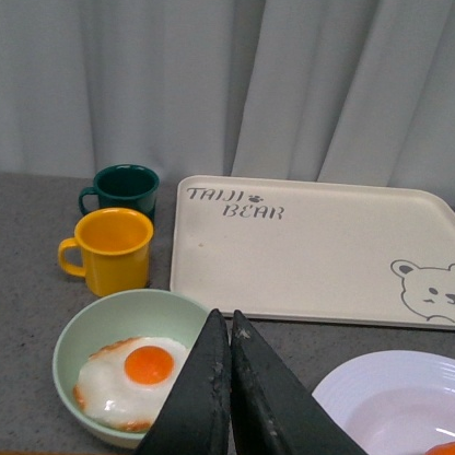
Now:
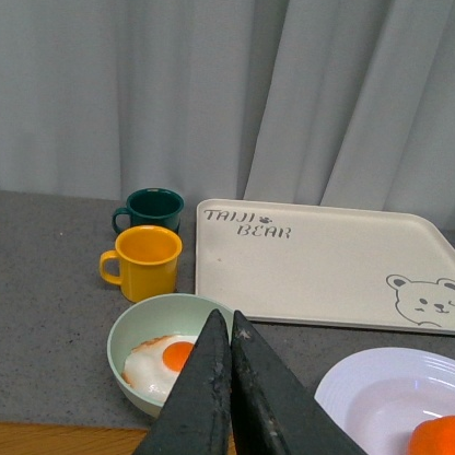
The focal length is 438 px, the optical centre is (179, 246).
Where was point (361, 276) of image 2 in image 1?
[362, 262]
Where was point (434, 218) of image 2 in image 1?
[446, 194]
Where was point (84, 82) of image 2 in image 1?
[45, 43]
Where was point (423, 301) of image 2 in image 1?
[433, 291]
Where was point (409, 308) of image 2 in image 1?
[417, 300]
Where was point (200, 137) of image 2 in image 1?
[180, 105]
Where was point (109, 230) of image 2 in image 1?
[78, 212]
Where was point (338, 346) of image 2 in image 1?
[334, 346]
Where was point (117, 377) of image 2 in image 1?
[61, 396]
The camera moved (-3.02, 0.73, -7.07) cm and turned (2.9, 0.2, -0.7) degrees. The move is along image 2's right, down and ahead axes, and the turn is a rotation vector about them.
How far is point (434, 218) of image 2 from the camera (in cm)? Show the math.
Same point in image 1: (446, 194)
Lens distortion: small
Without the rotation = (446, 194) rotated by (-2.9, -0.2, 0.7) degrees = (443, 220)
Shift in x = 443 − 434 = 9 px, too small to triangulate
Estimated depth ≈ 69.9 cm
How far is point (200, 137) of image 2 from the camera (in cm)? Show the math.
Same point in image 1: (180, 105)
Lens distortion: small
Without the rotation = (180, 105) rotated by (-2.9, -0.2, 0.7) degrees = (180, 129)
Shift in x = 180 − 200 = -20 px
Pixels from centre = 180 − 179 = 1 px
Depth = (focal length × move right − pixels from centre × move ahead) ÷ shift = (438 × (-3.02) − 1 × (-7.07)) ÷ (-20) = (-1322.76 − (-7.07)) ÷ (-20) = -1315.69 ÷ (-20) = 65.8 cm
